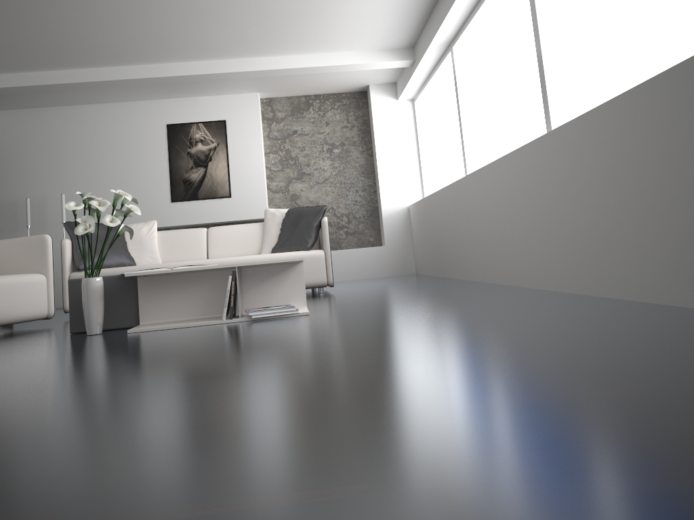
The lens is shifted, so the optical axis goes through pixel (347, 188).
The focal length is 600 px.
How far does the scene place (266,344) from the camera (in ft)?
7.35

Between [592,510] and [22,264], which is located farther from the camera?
[22,264]

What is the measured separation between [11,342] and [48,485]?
9.18ft

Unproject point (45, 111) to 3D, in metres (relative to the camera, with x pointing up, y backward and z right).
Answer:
(0.97, -7.49, -3.79)

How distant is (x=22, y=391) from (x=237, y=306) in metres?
1.82

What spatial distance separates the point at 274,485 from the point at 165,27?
17.0ft

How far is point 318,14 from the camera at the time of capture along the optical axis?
5.42 m

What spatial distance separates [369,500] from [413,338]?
1.34m

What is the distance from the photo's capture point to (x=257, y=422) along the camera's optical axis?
114 centimetres

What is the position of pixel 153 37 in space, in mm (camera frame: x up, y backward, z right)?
(1418, -5603, -1817)

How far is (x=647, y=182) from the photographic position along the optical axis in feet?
7.76

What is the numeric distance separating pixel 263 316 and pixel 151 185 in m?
4.76

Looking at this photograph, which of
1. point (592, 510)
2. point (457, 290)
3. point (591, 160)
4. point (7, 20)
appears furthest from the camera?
point (7, 20)

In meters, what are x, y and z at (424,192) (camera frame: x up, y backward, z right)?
(-0.05, -7.64, 0.99)

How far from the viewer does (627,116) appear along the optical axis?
8.11ft

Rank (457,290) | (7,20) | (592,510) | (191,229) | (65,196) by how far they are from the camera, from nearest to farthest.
(592,510) → (457,290) → (7,20) → (191,229) → (65,196)

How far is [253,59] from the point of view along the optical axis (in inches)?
252

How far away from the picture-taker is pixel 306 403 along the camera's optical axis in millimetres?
1252

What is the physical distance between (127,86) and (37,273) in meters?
3.29

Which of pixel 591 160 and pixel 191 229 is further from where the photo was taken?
pixel 191 229

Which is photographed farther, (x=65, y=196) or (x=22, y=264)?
(x=65, y=196)

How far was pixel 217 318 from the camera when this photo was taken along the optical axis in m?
3.39

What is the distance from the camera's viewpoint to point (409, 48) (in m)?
6.53
